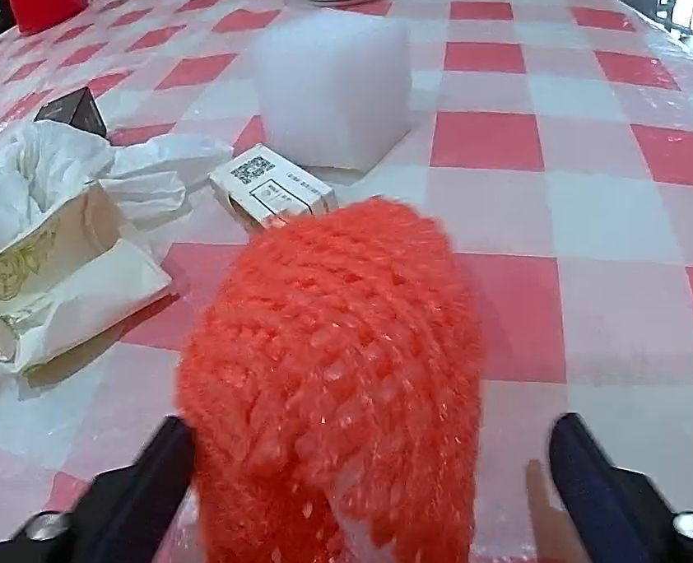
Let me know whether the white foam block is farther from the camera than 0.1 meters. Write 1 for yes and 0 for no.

1

